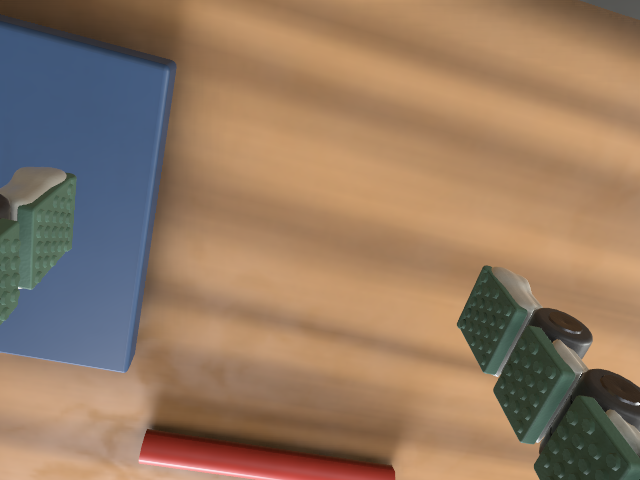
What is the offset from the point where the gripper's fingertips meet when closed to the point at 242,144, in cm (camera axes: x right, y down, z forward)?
(-2.0, -4.1, 5.0)

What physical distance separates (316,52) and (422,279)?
107 mm

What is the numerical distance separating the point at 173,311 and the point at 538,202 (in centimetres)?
16.5

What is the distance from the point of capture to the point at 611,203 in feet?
0.72

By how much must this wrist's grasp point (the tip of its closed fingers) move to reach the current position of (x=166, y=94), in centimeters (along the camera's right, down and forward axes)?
(-4.0, -5.3, 2.1)

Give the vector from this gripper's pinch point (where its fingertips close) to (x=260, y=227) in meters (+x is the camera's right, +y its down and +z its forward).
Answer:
(-0.015, -0.010, 0.066)

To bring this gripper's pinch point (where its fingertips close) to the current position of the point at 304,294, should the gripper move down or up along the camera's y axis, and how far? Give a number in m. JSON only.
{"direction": "down", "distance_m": 0.020}

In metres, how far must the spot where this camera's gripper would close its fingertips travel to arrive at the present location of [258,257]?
0.07

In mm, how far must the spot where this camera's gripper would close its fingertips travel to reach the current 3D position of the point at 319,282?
81

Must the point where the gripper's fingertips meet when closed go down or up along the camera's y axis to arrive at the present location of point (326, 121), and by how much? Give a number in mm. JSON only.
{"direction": "up", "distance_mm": 50}

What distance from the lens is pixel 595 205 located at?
0.720 feet

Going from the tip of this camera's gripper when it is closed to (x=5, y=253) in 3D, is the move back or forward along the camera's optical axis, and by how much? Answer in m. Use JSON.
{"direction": "back", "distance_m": 0.044}

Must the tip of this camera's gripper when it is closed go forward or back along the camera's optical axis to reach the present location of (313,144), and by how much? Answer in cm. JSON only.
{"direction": "forward", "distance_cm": 5.2}

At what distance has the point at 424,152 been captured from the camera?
0.672ft

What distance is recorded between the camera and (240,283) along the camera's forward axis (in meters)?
0.23

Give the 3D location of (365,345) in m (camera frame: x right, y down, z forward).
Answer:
(0.022, 0.050, 0.246)

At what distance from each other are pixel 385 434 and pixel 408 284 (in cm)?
9.2

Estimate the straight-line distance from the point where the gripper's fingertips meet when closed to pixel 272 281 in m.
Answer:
0.08

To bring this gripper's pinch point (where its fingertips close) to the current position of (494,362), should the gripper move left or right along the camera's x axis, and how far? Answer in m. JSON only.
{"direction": "right", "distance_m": 0.058}

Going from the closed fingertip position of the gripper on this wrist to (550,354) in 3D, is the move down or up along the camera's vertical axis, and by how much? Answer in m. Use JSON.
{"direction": "down", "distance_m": 0.021}
